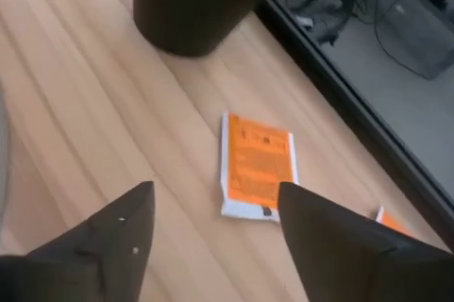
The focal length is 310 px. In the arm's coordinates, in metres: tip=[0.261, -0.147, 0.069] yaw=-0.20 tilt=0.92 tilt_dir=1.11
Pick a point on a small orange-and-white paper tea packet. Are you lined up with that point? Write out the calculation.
Small orange-and-white paper tea packet: pixel (257, 145)
Spot straight below the gripper: (163, 242)
Error right in the image ≈ 0.067 m
Error up in the image ≈ 0.074 m
Image right, in the arm's axes = (cos(yaw), sin(yaw)) = (cos(-0.20), sin(-0.20)) = (0.980, -0.199)
Image up, in the arm's axes = (-sin(yaw), cos(yaw)) = (0.199, 0.980)
Move = error right * image right + error up * image up = 0.067 * (0.980, -0.199) + 0.074 * (0.199, 0.980) = (0.080, 0.059) m
Target = tip + move = (0.261, -0.147) + (0.080, 0.059) = (0.341, -0.088) m
Length of the move = sqrt(0.080^2 + 0.059^2) = 0.099 m
Lined up (within 0.02 m)? 0.099 >= 0.02, so no
